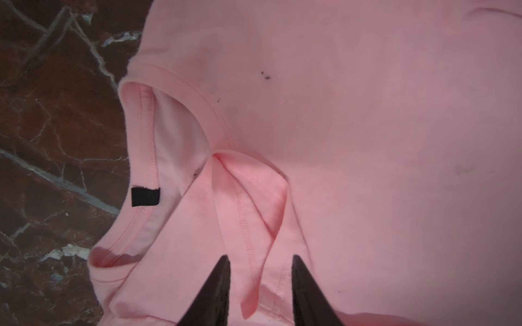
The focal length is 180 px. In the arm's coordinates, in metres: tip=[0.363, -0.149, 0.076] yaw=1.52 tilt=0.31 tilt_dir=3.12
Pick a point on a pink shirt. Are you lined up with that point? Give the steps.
Pink shirt: pixel (367, 127)
Where the gripper would land: (258, 211)
Offset right in the picture ~ 0.087 m
Offset up in the picture ~ 0.068 m
Picture right, in the arm's axes = (cos(yaw), sin(yaw)) = (cos(1.52), sin(1.52)) = (0.051, 0.999)
Picture up, in the arm's axes = (-sin(yaw), cos(yaw)) = (-0.999, 0.051)
Move = offset right * picture right + offset up * picture up = 0.087 * (0.051, 0.999) + 0.068 * (-0.999, 0.051) = (-0.063, 0.090) m
New position = tip + move = (0.363, -0.149) + (-0.063, 0.090) = (0.300, -0.059) m
Length of the move = sqrt((-0.063)**2 + 0.090**2) = 0.110 m
Lined up (within 0.02 m)? 0.110 >= 0.02, so no
